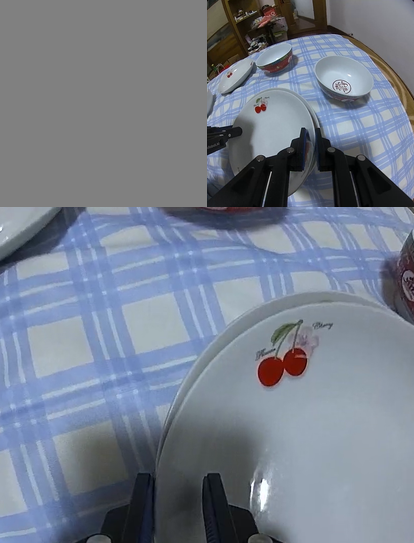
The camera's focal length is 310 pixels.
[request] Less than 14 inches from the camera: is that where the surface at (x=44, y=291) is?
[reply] yes
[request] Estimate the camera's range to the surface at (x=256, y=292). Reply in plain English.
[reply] 6.6 inches, roughly.
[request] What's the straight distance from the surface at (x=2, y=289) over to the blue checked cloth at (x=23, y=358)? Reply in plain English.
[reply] Roughly 1.7 inches.
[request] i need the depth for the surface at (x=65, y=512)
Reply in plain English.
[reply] The camera is 4.6 inches from the surface at (x=65, y=512).
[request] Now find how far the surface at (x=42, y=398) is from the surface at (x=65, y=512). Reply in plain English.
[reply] My estimate is 2.1 inches.
